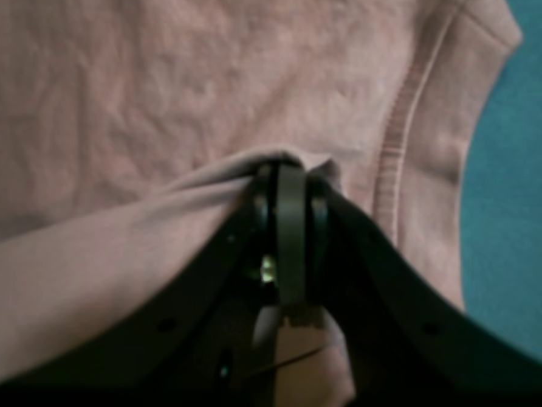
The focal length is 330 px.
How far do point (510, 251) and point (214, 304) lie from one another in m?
0.10

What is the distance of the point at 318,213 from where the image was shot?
9.1cm

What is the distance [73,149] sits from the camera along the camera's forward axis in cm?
16.1

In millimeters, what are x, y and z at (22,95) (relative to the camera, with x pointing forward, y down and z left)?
(169, -52, 118)

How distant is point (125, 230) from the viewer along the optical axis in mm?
139

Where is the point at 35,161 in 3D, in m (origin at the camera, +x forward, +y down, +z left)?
(0.167, -0.020, 0.110)

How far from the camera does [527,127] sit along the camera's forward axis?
0.352 ft

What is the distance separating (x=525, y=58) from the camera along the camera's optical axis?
107 mm

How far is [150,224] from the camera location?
13.5cm

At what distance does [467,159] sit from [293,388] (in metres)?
0.10

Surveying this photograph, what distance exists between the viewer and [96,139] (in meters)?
0.16

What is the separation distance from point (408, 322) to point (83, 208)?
15.0 cm

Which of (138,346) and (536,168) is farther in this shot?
(536,168)

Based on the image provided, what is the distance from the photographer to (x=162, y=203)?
136 mm

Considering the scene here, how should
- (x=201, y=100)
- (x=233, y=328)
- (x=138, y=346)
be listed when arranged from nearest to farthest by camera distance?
(x=138, y=346) → (x=233, y=328) → (x=201, y=100)

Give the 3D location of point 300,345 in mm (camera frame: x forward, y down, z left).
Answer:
(110, 47, -10)

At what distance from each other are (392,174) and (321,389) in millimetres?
79

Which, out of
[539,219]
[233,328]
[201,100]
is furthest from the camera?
[201,100]

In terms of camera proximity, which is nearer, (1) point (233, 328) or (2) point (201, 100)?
(1) point (233, 328)

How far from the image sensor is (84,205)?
15.9cm

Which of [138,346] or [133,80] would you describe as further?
[133,80]

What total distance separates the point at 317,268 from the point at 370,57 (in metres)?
0.08
